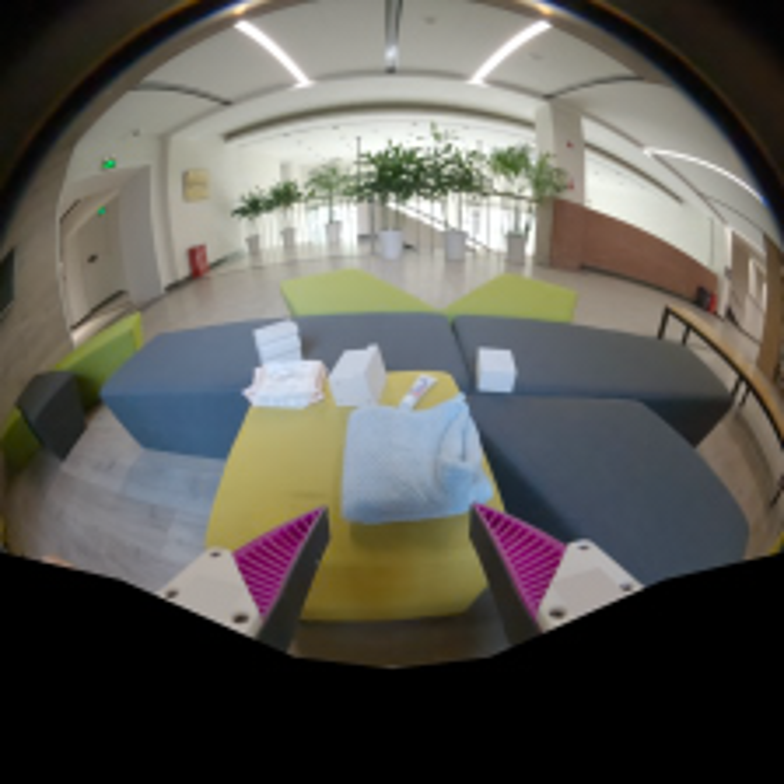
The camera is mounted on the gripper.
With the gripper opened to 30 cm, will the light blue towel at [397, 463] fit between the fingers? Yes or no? yes
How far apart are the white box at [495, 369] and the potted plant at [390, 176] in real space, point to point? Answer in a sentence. Between the white box at [495, 369] and the potted plant at [390, 176], the distance is 381.2 cm.
